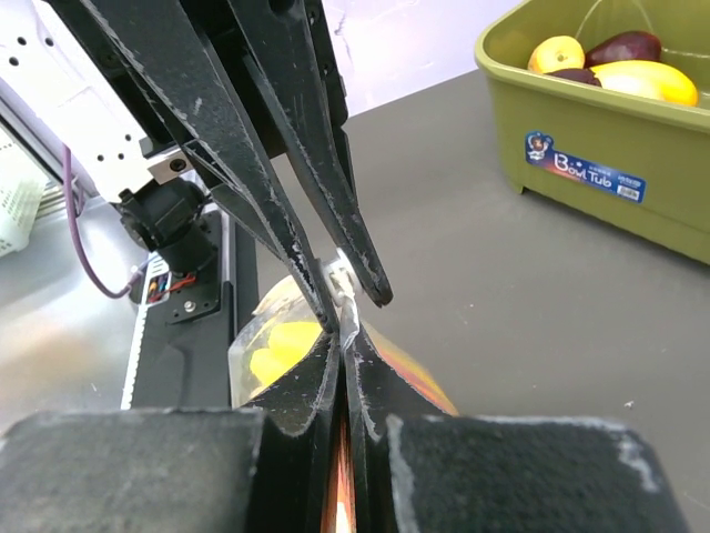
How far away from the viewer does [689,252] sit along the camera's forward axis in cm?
37.5

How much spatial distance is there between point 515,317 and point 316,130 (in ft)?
1.16

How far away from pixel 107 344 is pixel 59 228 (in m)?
0.37

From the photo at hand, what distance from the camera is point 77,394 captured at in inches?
20.08

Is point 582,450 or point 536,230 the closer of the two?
point 582,450

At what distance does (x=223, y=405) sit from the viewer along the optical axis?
438 mm

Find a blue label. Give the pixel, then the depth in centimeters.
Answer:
(585,167), 39.7 centimeters

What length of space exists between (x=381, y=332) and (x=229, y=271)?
0.757ft

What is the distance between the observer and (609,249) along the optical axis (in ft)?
1.42

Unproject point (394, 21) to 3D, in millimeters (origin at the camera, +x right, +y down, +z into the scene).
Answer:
(66, -414, 719)

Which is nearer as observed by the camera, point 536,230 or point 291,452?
point 291,452

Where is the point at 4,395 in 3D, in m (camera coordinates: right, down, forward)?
(-0.444, 0.159, 0.545)

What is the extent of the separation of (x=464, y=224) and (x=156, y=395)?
39.4 cm

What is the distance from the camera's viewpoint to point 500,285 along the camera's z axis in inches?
17.41

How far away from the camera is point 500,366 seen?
0.39 metres

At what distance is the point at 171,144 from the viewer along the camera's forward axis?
15.7cm

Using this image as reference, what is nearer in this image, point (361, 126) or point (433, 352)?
point (433, 352)

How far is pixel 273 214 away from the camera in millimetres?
113
